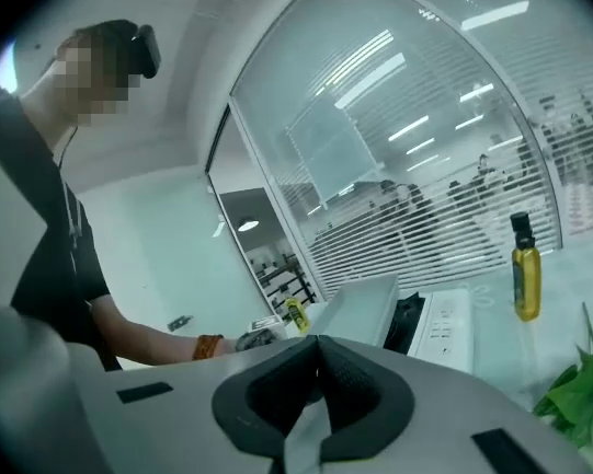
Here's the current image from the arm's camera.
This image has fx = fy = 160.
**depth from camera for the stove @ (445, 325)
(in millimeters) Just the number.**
178

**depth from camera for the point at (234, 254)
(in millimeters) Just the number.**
1659

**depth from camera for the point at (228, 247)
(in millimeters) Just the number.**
1651

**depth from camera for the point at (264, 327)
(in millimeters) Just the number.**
251

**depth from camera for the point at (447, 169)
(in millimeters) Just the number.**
373

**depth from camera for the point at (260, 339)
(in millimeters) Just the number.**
229

